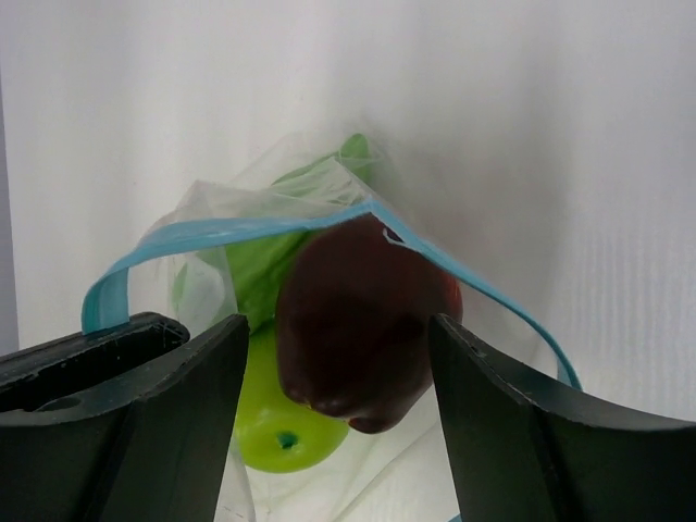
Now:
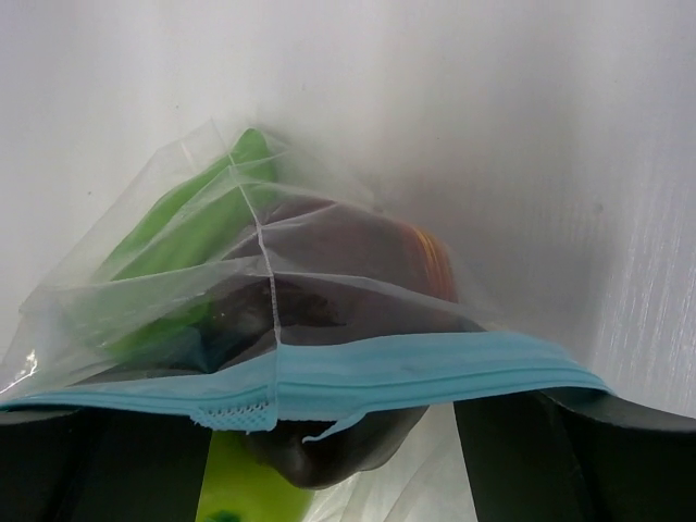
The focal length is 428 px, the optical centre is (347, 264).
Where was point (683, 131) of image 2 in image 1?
[531, 120]
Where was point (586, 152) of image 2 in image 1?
[479, 136]
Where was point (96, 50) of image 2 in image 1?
[145, 75]
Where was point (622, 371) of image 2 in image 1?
[507, 277]
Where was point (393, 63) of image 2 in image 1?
[360, 82]
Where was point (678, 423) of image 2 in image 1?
on the gripper
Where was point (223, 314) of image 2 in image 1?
moved
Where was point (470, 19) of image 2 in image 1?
[408, 52]
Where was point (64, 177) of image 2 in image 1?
[115, 174]
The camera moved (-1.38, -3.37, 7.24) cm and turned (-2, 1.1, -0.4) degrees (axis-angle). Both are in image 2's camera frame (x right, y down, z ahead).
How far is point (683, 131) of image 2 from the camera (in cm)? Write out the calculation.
Match in image 1: (531, 120)
Lens distortion: small
With the camera's turn undone = (531, 120) rotated by (2, -1.1, 0.4) degrees = (525, 106)
Disparity in x = 525 - 683 = -158 px
Pixels from centre = 525 - 347 = 178 px
Depth = (focal length · move right - pixels from centre · move ahead) / disparity = (428 · (-1.38) - 178 · 7.24) / (-158) = (-590.64 - 1288.72) / (-158) = -1879.36 / (-158) = 11.9 cm
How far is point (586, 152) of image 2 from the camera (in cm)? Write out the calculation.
Match in image 1: (479, 136)
Lens distortion: small
With the camera's turn undone = (479, 136) rotated by (2, -1.1, 0.4) degrees = (472, 121)
Disparity in x = 472 - 586 = -114 px
Pixels from centre = 472 - 347 = 125 px
Depth = (focal length · move right - pixels from centre · move ahead) / disparity = (428 · (-1.38) - 125 · 7.24) / (-114) = (-590.64 - 905) / (-114) = -1495.64 / (-114) = 13.1 cm
